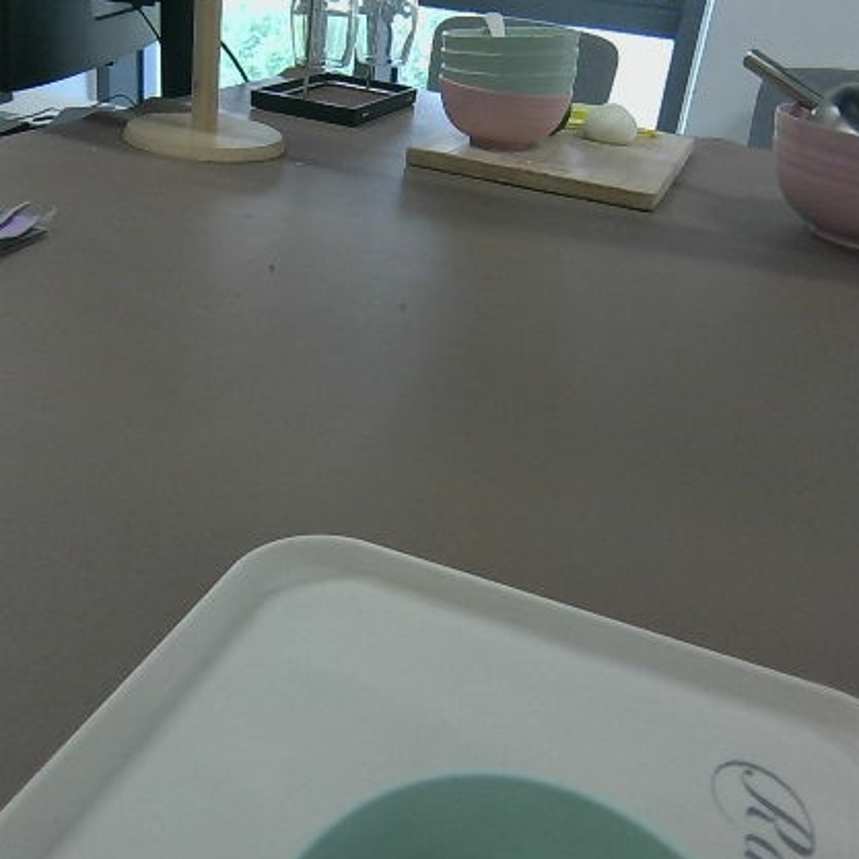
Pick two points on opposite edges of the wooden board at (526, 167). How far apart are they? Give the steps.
Physical size ≈ 25.5 cm
Endpoints: (414, 165), (678, 171)
Apparent size = sqrt((678 - 414)^2 + (171 - 165)^2) = 264 px
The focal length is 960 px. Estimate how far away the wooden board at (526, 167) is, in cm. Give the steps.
Depth = focal length * physical size / apparent size = 960 * 25.5 / 264 = 92.7 cm
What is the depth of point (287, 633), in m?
0.297
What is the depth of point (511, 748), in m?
0.265
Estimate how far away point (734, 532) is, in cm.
38.3
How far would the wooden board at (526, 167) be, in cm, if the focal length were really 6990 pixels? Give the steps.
Depth = focal length * physical size / apparent size = 6990 * 25.5 / 264 = 675.2 cm
